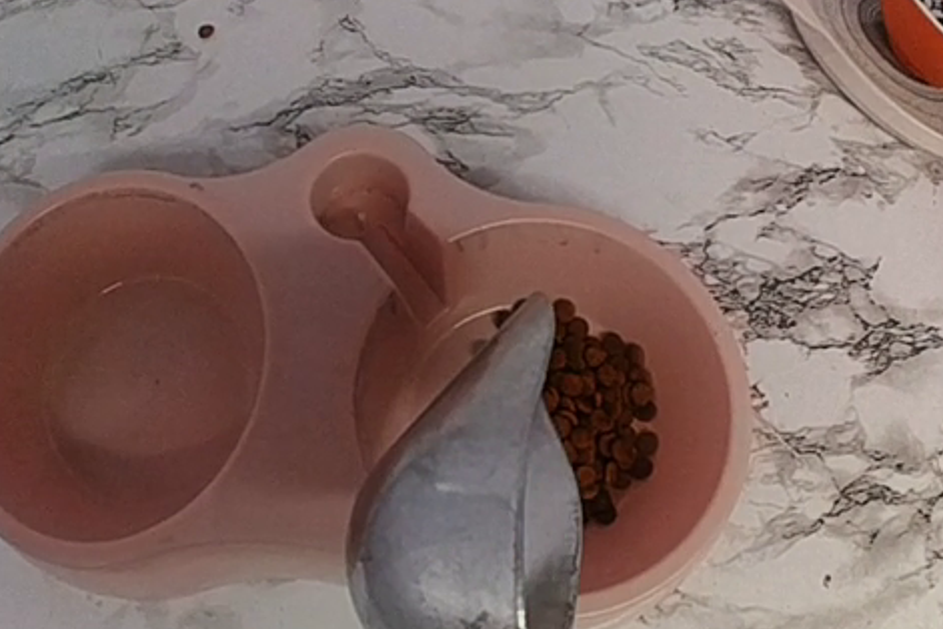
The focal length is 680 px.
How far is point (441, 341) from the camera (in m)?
0.250
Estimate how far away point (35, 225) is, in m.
0.196
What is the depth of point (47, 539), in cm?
17.0
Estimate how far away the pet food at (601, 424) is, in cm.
25.9
